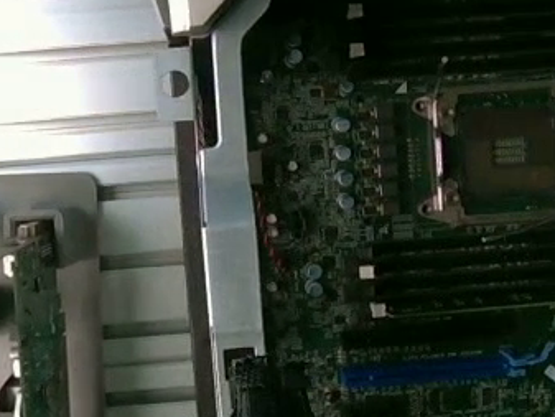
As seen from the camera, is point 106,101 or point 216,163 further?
point 106,101

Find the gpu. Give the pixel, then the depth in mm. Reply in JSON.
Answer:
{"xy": [41, 337], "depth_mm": 310}

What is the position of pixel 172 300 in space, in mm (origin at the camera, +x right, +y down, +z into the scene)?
(-61, 53, 370)

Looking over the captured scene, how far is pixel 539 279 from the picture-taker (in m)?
0.365

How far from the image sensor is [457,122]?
0.358 meters

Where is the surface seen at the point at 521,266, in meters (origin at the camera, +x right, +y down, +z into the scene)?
(0.133, 0.031, 0.364)

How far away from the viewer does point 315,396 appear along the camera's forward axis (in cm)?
35.8

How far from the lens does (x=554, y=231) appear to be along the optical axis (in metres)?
0.365

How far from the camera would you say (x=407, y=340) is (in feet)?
1.187

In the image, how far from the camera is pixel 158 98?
21.5 cm

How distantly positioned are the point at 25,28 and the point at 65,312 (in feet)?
0.534

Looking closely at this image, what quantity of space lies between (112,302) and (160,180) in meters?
0.075

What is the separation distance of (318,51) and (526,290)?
17.3 centimetres

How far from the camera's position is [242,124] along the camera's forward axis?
21.7cm

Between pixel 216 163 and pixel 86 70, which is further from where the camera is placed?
pixel 86 70

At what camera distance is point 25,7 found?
1.170 feet

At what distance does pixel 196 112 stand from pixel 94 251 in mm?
174
